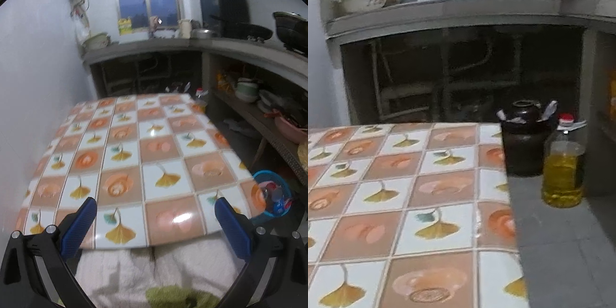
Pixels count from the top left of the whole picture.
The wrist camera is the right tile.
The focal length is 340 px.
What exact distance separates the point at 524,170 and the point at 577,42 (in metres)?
0.705

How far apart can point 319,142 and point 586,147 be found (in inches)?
35.33

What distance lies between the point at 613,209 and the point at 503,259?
995 mm

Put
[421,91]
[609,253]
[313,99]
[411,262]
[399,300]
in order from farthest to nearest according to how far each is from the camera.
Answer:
[421,91] → [313,99] → [609,253] → [411,262] → [399,300]

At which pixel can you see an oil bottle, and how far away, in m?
(564, 168), 1.206 m

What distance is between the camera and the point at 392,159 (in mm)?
615

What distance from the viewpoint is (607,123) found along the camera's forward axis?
3.491 feet

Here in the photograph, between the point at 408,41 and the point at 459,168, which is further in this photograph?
the point at 408,41

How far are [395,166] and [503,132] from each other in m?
0.911

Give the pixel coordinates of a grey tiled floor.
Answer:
(591, 267)

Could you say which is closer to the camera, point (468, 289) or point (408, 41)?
point (468, 289)

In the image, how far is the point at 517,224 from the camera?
3.831 feet

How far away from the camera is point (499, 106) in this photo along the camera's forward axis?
1688mm

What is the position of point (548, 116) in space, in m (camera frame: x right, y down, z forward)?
(0.361, -0.165, 1.423)

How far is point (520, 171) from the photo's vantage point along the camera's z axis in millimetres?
1463

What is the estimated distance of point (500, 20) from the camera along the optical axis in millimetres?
1261

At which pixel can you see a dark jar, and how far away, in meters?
[524,140], 1.389 meters

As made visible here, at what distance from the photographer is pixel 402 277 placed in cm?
32.5

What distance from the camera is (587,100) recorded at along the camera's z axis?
1.141 metres

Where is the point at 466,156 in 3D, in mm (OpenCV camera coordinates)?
(8, 4, 581)
